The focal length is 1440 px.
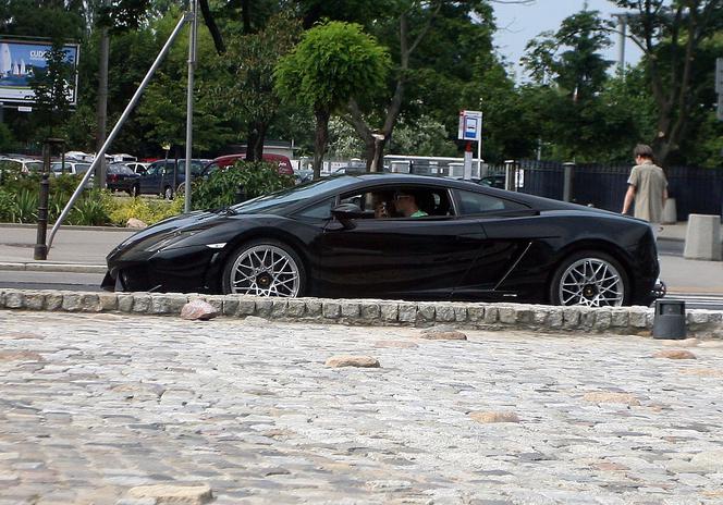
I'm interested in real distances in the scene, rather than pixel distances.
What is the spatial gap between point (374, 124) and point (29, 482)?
52832 millimetres

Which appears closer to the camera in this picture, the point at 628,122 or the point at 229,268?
the point at 229,268

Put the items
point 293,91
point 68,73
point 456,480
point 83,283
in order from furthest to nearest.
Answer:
point 68,73 > point 293,91 > point 83,283 > point 456,480

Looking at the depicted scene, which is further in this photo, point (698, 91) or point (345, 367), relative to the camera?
point (698, 91)

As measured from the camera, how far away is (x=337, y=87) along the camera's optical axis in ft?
81.1

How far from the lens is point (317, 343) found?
29.1 ft

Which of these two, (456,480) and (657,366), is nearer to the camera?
(456,480)

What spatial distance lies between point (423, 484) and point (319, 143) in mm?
21399

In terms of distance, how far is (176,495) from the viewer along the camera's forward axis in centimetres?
432

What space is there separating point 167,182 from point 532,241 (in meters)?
43.1

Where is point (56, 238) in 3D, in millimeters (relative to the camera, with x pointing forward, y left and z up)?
(21047, 4474, 199)

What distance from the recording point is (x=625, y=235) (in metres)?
11.7

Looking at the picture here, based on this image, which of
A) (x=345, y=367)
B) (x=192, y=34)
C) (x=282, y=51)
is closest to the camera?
(x=345, y=367)

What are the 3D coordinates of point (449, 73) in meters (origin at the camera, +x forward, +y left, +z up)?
(52.06, -3.18, 6.49)

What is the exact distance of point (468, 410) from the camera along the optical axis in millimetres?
6543

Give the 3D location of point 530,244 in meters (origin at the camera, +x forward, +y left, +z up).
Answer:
(11.48, -1.35, 0.07)

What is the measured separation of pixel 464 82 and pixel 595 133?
7.85 meters

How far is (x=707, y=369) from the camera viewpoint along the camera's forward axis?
27.9ft

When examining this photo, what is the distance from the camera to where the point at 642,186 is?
1628cm

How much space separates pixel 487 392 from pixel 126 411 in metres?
1.94

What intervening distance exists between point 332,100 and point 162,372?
58.7 ft

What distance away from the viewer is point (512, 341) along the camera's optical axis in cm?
971

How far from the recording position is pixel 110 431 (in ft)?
18.4
